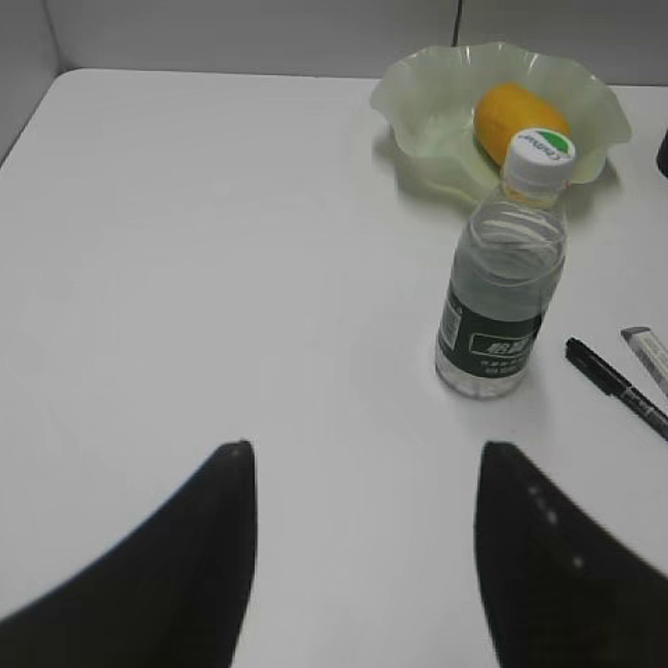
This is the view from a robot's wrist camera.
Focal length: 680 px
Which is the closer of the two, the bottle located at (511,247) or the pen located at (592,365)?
That would be the bottle.
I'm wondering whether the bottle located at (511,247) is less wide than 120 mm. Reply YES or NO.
YES
